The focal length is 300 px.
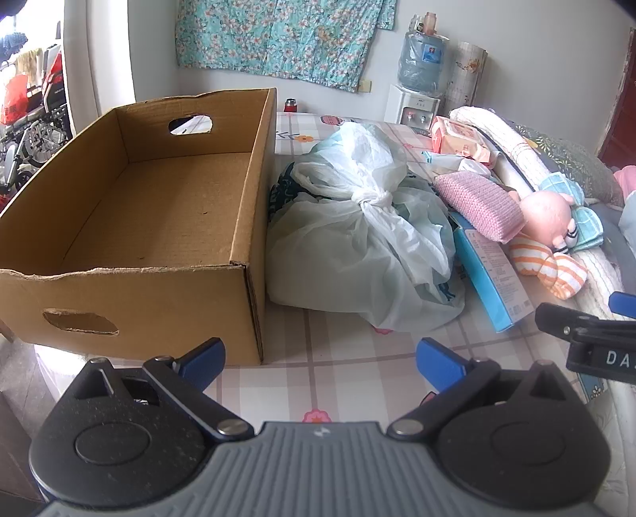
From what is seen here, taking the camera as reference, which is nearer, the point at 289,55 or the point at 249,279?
the point at 249,279

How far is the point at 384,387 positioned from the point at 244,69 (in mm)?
2024

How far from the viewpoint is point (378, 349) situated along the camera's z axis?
0.25m

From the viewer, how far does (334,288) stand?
0.769ft

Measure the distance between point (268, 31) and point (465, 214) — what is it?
190.8 cm

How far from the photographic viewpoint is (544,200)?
325 millimetres

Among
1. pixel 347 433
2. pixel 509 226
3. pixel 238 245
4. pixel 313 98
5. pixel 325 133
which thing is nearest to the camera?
pixel 347 433

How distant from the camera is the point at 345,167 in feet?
0.88

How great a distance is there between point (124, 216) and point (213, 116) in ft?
0.69

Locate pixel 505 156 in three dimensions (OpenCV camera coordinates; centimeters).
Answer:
(40.1, -25.9, 52.4)

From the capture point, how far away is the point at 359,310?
0.24 meters

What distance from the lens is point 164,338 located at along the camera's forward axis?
0.646 ft

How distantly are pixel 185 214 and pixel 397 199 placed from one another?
0.847 ft

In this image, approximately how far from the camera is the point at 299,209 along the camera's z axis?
0.25 meters

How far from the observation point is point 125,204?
363 mm

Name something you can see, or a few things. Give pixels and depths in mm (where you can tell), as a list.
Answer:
- empty cardboard box [159, 223]: 339 mm
- blue carton [489, 275]: 260 mm
- knotted white plastic bag [358, 247]: 239 mm
- water dispenser [417, 80]
- pink plush doll [549, 211]: 317 mm

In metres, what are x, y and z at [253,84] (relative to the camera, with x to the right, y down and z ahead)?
(-0.430, -1.269, 1.673)

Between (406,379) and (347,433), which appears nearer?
(347,433)
